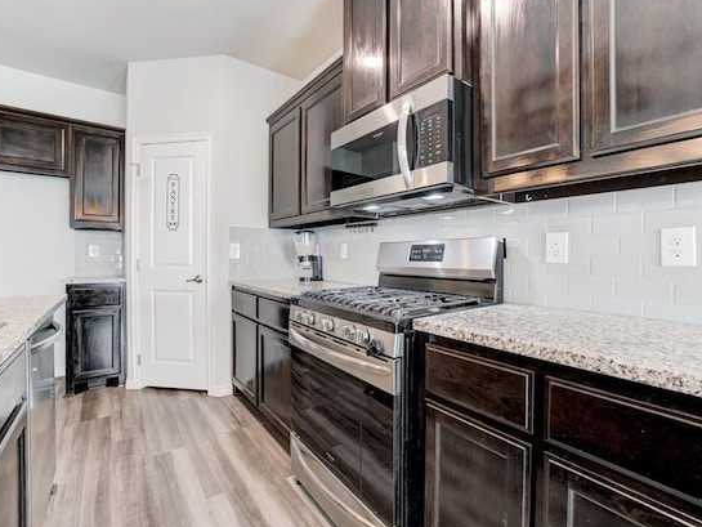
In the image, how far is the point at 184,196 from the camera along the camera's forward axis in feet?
9.97

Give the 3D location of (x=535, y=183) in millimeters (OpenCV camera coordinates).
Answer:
(618, -268, 1223)

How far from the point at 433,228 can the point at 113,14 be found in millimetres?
2577

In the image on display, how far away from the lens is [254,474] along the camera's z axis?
1.92 meters

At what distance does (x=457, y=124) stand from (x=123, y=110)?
11.9 feet

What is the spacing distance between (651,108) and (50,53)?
3943 millimetres

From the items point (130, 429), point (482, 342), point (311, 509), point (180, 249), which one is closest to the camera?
point (482, 342)

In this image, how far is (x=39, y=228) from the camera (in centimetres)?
329

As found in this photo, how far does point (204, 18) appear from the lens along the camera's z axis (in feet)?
8.29

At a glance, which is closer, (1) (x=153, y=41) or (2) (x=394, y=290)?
(2) (x=394, y=290)

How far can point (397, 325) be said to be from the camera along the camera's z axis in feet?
3.98

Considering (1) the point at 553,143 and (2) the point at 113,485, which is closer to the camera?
(1) the point at 553,143

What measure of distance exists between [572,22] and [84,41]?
130 inches

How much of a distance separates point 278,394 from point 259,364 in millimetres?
328

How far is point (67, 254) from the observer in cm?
341

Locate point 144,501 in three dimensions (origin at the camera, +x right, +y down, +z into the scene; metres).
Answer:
(-0.95, 1.10, 1.71)

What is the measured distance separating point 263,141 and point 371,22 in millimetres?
1721

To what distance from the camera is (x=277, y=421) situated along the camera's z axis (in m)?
2.18

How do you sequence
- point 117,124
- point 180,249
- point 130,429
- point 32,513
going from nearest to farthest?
1. point 32,513
2. point 130,429
3. point 180,249
4. point 117,124

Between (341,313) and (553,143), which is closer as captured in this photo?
(553,143)

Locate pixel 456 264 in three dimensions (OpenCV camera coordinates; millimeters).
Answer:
(489, 6, 1690)

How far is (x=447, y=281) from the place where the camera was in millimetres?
1733

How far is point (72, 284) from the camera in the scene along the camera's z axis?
298 cm
